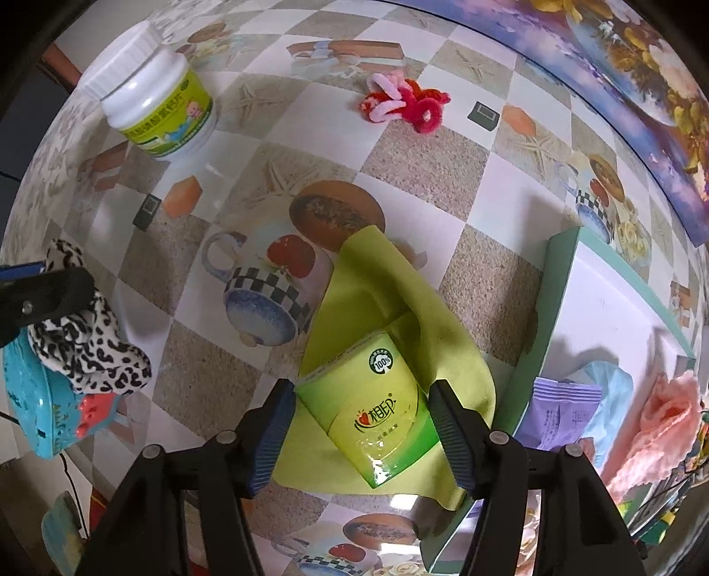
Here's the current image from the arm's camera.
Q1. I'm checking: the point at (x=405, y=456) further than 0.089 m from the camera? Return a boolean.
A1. True

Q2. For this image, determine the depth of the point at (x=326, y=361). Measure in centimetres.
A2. About 13.8 cm from the camera.

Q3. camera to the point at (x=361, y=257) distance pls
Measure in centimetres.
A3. Estimated at 13.2 cm.

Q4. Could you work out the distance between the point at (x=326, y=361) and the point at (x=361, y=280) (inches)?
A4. My estimate is 1.8 in.

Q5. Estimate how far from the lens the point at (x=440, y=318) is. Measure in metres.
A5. Around 0.117 m.

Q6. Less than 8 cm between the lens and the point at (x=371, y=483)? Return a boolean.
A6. False

